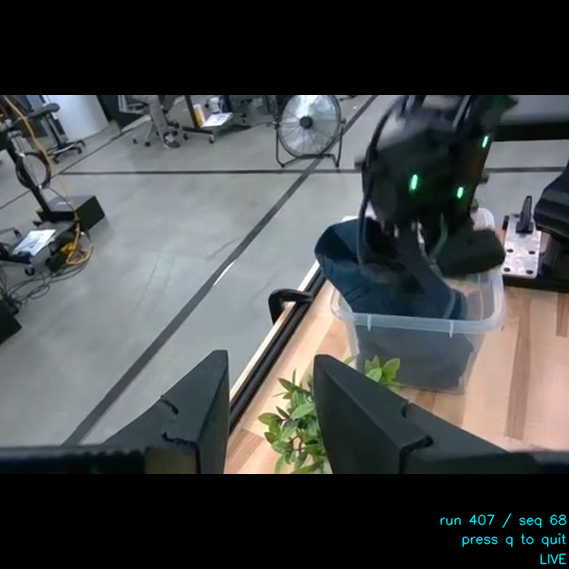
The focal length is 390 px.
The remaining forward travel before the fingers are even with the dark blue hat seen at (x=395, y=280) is 0.35 metres.
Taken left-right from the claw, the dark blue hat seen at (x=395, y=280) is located 0.17 metres right.
